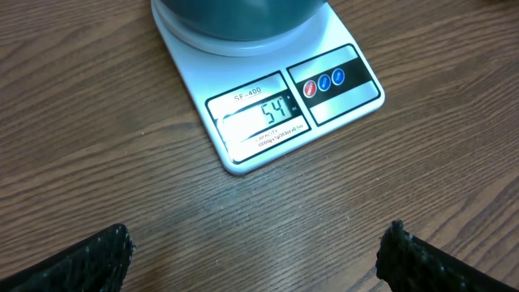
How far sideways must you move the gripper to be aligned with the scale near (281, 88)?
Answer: In the left-right direction, the scale near (281, 88) is displaced from the claw by 1.7 centimeters right.
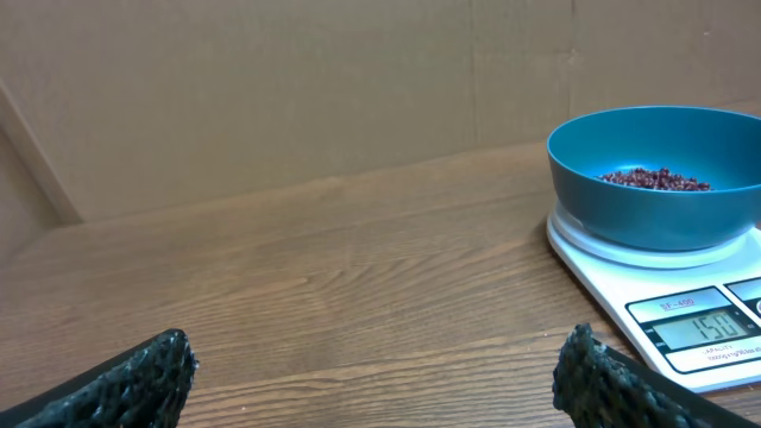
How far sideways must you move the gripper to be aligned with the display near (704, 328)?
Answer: In the left-right direction, the display near (704, 328) is displaced from the claw by 21.2 centimeters right.
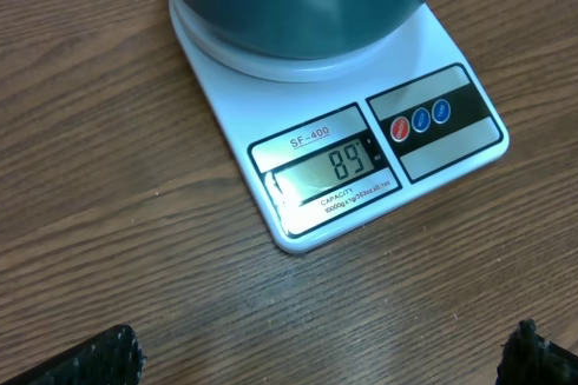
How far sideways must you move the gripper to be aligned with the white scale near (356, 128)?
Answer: In the left-right direction, the white scale near (356, 128) is displaced from the claw by 1.6 centimeters right.
